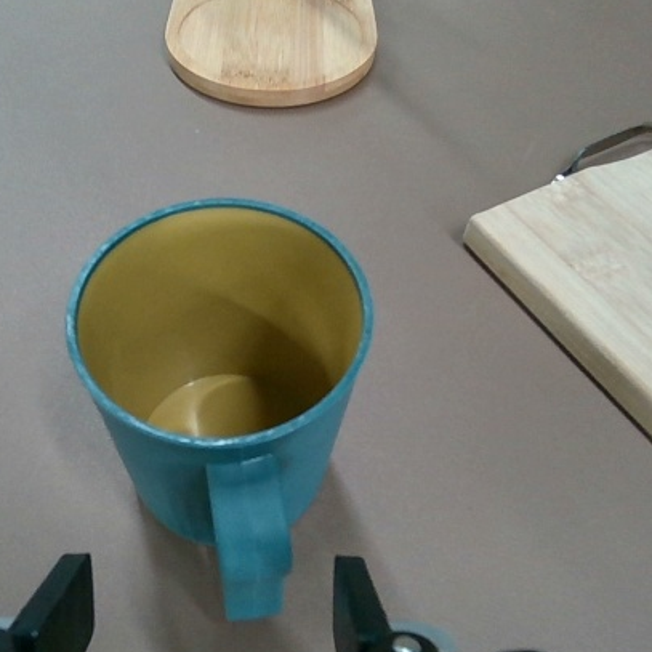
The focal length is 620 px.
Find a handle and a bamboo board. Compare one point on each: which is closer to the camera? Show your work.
Handle: at (247, 505), depth ≈ 15.1 cm
Bamboo board: at (253, 44), depth ≈ 39.5 cm
Depths: 15.1 < 39.5
Answer: handle
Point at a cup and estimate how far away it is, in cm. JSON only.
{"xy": [221, 313], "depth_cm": 23.3}
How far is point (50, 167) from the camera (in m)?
0.345
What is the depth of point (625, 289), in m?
0.276
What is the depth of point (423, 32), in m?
0.422
